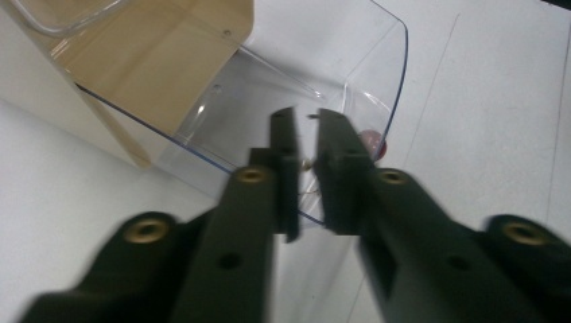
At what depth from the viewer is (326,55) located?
0.219 meters

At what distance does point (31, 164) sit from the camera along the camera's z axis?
0.169m

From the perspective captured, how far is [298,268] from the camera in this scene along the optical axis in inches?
6.10

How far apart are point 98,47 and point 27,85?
0.270ft

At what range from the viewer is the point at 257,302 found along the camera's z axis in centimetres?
4.7

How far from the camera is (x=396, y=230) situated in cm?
6.3

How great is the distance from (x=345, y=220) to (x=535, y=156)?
0.189m

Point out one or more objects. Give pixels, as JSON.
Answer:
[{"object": "red ball", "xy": [372, 143]}]

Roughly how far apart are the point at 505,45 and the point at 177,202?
11.13 inches

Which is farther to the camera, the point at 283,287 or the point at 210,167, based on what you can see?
the point at 210,167

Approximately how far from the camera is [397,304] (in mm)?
61

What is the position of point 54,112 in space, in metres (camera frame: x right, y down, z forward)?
(-0.106, -0.022, 0.133)

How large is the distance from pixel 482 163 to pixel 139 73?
0.750 ft

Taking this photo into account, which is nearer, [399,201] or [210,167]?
[399,201]

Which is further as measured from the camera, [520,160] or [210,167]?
[520,160]

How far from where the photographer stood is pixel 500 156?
0.642ft

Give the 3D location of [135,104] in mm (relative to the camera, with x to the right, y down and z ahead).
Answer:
(-87, -33, 170)

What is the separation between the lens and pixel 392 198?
0.236 feet
